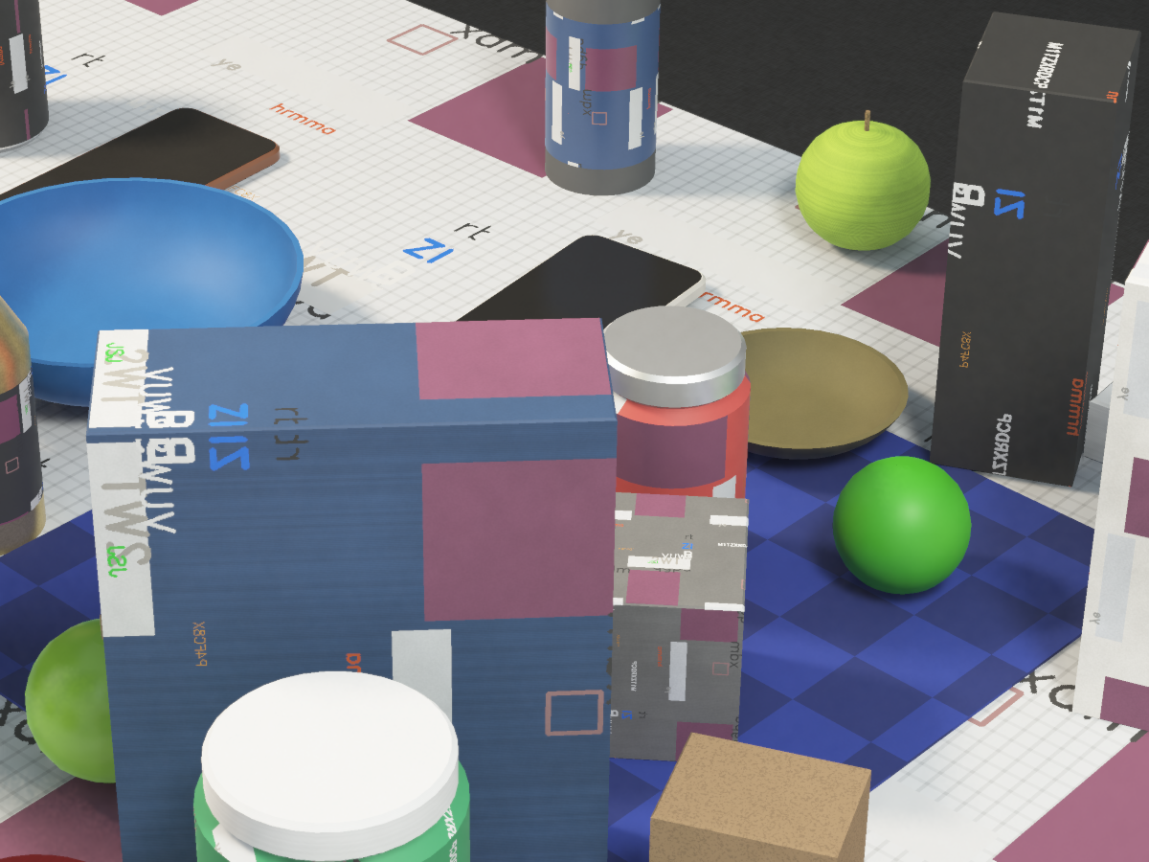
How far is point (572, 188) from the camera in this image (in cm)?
158.3

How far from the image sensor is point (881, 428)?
4.452ft

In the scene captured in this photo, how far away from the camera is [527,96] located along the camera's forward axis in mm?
1675

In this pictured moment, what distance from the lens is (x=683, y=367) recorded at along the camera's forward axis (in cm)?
122.8

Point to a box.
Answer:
(1031, 244)

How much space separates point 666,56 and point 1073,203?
191.7 cm

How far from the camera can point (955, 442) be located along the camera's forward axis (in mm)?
1362

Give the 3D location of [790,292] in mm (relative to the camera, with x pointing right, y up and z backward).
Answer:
(104, 67, -1501)

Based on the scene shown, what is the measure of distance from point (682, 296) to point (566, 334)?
448mm

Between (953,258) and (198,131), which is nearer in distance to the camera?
(953,258)

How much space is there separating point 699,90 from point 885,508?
1893mm

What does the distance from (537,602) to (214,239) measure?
1.662 feet

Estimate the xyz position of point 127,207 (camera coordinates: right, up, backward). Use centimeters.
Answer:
(-21.5, 10.7, -149.4)

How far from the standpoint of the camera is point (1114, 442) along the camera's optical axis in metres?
1.16

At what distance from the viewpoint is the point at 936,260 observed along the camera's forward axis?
1.53 meters

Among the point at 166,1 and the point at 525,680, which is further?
the point at 166,1

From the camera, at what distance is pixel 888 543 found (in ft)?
4.12

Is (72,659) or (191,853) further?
(72,659)
